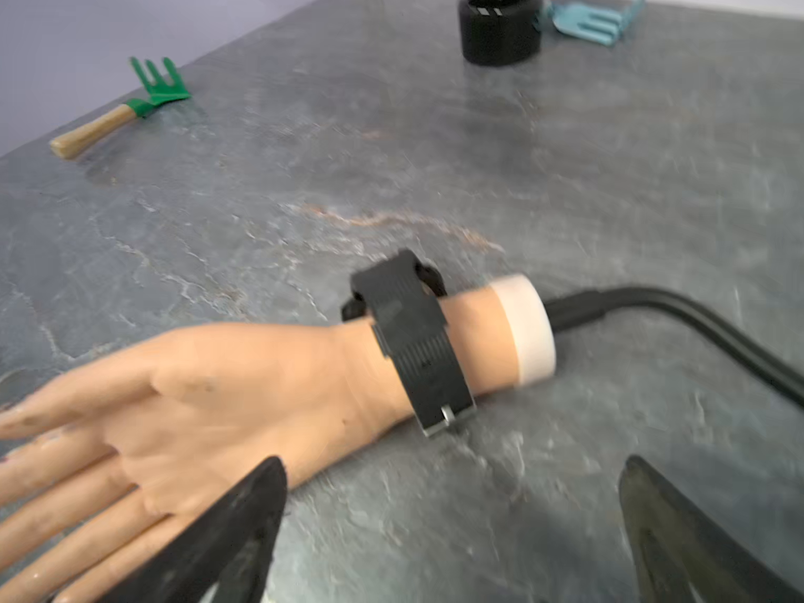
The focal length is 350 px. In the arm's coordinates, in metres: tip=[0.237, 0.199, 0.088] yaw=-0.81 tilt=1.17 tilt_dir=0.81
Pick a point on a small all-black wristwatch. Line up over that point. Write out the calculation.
Small all-black wristwatch: at (395, 290)
Spot straight below the gripper: (473, 527)
Offset right in the image ~ -0.024 m
Offset up in the image ~ 0.067 m
Image right, in the arm's axes = (cos(yaw), sin(yaw)) = (cos(-0.81), sin(-0.81)) = (0.689, -0.724)
Image up, in the arm's axes = (-sin(yaw), cos(yaw)) = (0.724, 0.689)
Move = offset right * image right + offset up * image up = -0.024 * (0.689, -0.724) + 0.067 * (0.724, 0.689) = (0.032, 0.064) m
Goal = tip + move = (0.237, 0.199) + (0.032, 0.064) = (0.269, 0.263) m
Distance to move = sqrt(0.032**2 + 0.064**2) = 0.072 m
Already lined up (within 0.02 m)? 0.072 >= 0.02, so no
